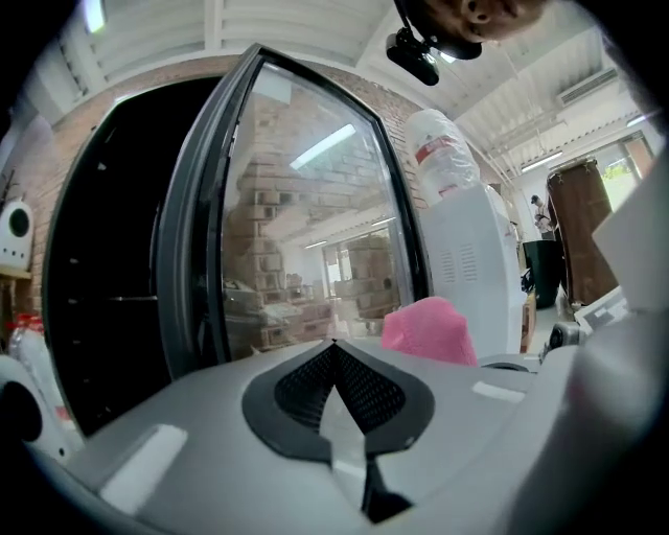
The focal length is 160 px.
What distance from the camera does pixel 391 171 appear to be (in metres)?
0.32

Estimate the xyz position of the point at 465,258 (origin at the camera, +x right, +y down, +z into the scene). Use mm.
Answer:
(439, -18, 433)

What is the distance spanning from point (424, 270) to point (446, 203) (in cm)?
37.9

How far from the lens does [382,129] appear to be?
33.0 centimetres

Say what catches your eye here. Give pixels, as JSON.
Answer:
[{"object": "cloth", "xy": [431, 330]}, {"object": "white water dispenser", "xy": [465, 273]}]

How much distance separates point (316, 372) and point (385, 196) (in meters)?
0.32

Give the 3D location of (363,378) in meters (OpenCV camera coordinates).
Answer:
(0.016, 0.062, 0.074)

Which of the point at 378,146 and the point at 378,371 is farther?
the point at 378,146

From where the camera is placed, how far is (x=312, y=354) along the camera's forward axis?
8.3 cm

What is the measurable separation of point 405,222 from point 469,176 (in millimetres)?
428

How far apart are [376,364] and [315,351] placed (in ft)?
0.12

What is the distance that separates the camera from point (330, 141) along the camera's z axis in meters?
0.24

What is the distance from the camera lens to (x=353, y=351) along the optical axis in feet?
0.29

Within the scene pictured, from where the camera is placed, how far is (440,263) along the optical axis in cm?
51.6

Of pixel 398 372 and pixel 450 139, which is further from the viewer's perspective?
pixel 450 139

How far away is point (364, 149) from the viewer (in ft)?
0.97

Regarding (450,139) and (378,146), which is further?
(450,139)

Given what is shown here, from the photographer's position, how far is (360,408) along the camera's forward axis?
2.97 inches
